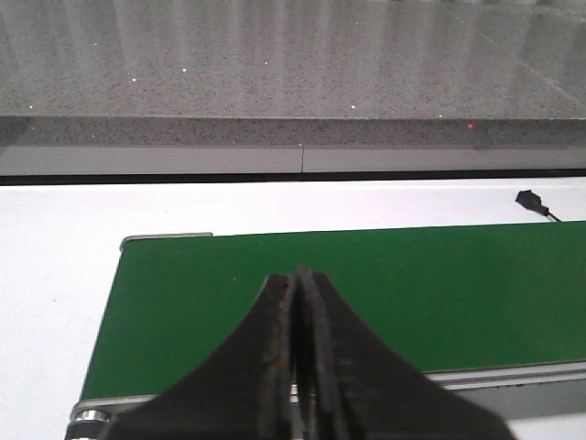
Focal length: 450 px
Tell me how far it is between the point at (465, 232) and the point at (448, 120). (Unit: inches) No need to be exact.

8

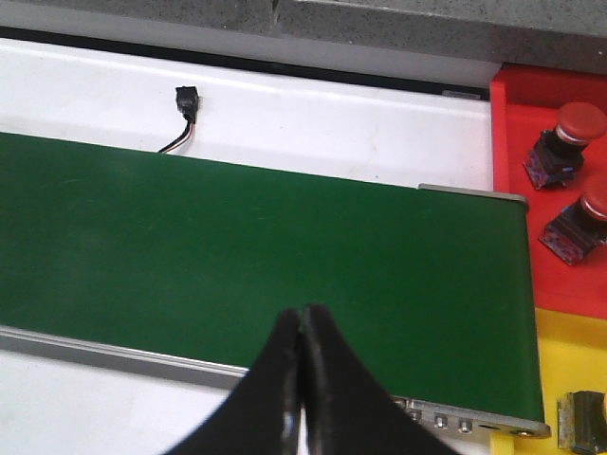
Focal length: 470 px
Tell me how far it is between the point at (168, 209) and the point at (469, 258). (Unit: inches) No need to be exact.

8

